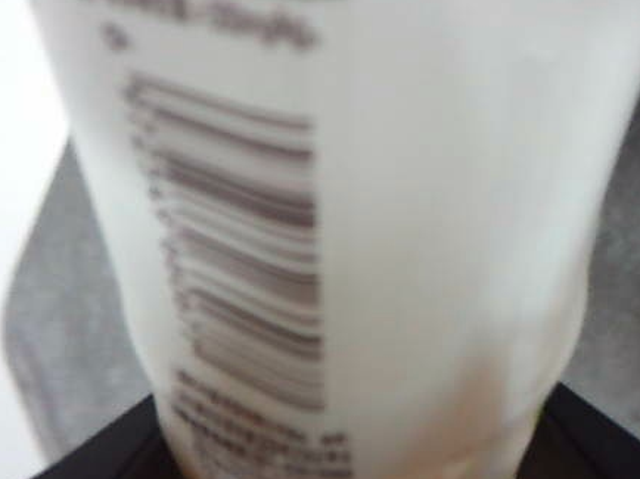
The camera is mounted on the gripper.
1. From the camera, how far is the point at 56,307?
Approx. 63.7 cm
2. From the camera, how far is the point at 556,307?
Approx. 16.7 cm
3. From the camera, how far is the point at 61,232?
Approx. 63.1 cm
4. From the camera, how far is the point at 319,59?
Approx. 5.1 cm
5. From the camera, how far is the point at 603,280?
Approx. 27.4 cm
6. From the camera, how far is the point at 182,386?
Approx. 6.4 cm
